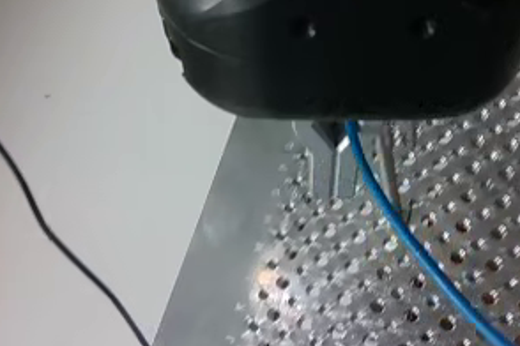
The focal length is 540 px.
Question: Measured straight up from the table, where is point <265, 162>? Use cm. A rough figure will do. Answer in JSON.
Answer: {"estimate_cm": 0}

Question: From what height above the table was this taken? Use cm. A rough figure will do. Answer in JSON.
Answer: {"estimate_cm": 33}

